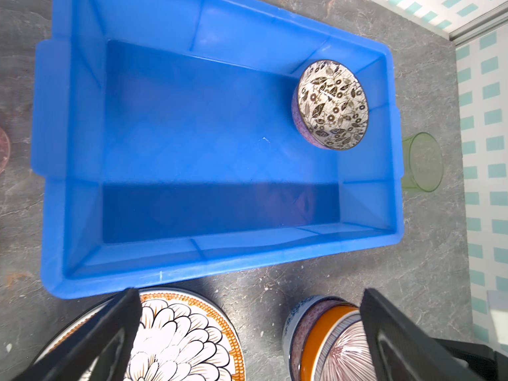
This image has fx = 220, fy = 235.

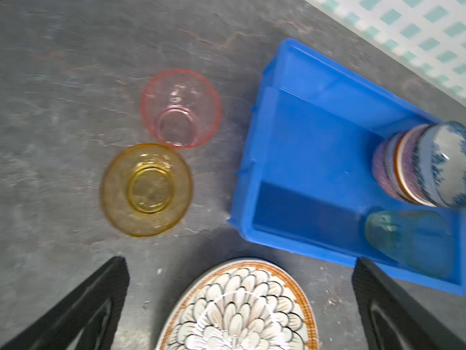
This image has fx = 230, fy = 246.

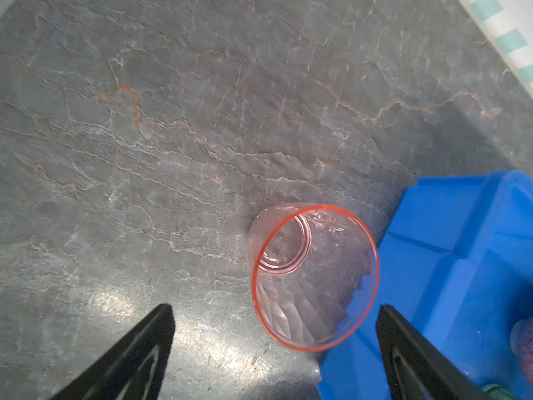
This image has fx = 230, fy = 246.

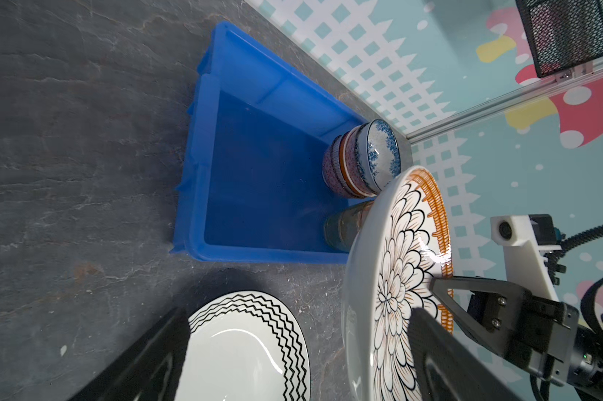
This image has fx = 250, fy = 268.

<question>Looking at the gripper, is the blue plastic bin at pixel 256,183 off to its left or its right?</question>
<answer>Left</answer>
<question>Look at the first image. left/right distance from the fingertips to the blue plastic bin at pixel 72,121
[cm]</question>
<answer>12.7 cm left</answer>
